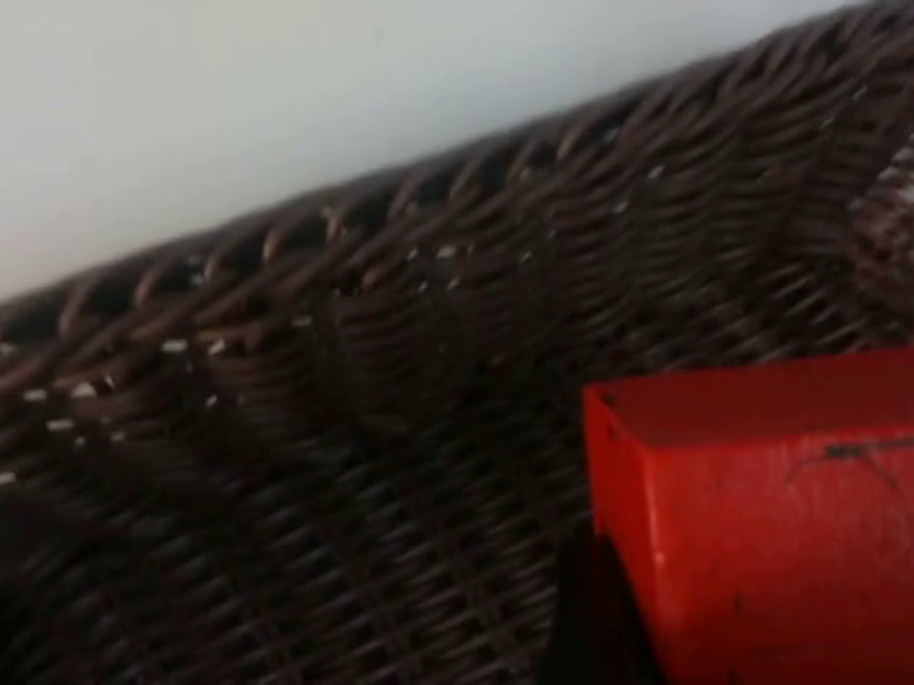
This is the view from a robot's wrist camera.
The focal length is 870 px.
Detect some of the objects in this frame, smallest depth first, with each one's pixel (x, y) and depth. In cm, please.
- red box: [760, 520], 8.2 cm
- brown wicker basket: [327, 435], 19.4 cm

